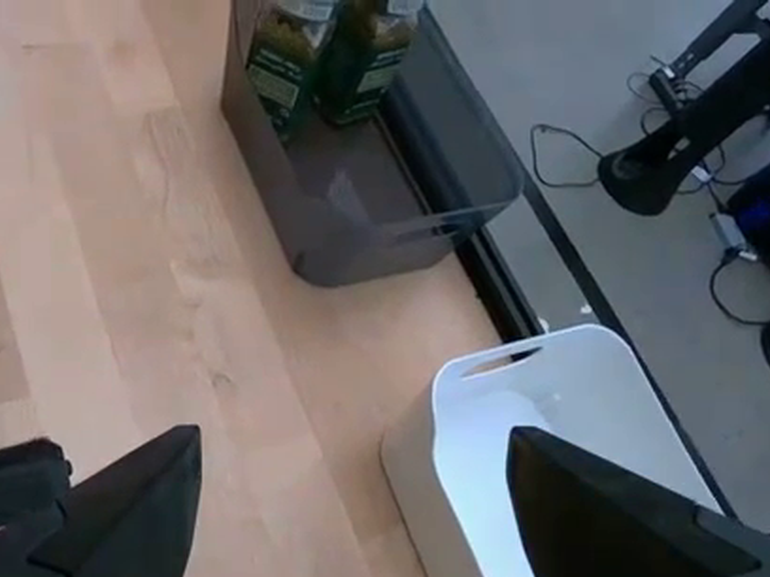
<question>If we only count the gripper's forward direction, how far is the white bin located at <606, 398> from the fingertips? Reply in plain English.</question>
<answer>Still 21.8 centimetres.</answer>
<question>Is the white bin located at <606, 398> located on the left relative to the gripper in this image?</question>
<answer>No.</answer>
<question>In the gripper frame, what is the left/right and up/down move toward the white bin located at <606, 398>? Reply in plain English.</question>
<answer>It's 16.7 centimetres right and 9.7 centimetres down in the gripper's frame.</answer>
